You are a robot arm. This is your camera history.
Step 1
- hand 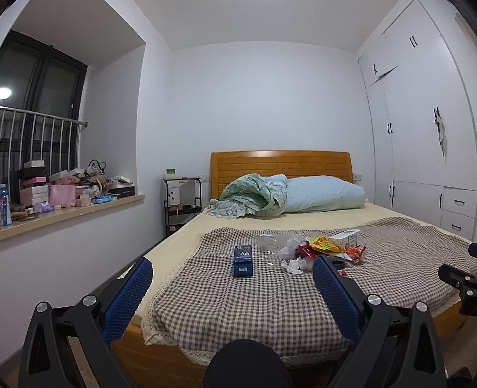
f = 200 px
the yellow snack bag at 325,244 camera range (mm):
564
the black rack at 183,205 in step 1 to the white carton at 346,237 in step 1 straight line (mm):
1799
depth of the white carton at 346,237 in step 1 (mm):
719
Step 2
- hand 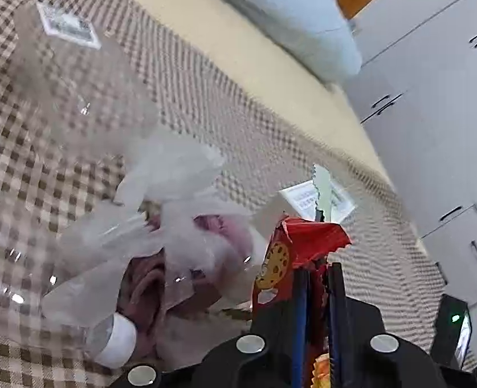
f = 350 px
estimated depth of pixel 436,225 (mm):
1502
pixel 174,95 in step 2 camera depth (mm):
431
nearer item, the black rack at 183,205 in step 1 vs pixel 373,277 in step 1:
pixel 373,277 in step 1
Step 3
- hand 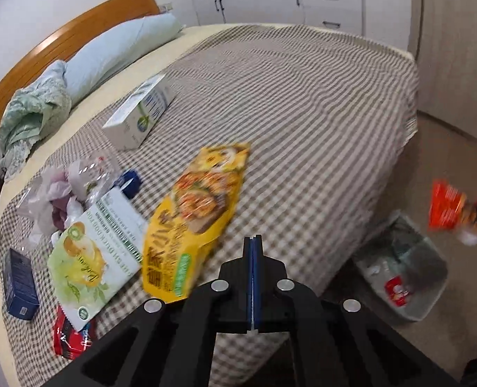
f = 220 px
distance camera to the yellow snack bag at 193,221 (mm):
211
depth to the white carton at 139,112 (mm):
379
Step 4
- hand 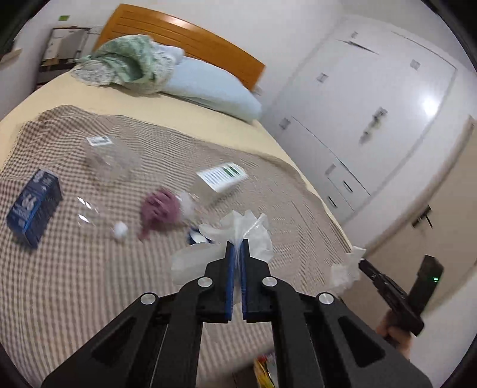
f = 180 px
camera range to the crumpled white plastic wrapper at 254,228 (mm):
140
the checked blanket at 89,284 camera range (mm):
188
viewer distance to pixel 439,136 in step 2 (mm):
1626
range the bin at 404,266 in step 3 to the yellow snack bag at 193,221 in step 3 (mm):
621
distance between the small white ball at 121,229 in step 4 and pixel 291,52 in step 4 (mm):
2470
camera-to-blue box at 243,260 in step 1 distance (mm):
577
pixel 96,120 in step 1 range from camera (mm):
1611
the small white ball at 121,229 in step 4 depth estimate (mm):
274
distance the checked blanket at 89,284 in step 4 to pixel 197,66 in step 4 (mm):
1351
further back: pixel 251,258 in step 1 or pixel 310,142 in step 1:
pixel 310,142 in step 1
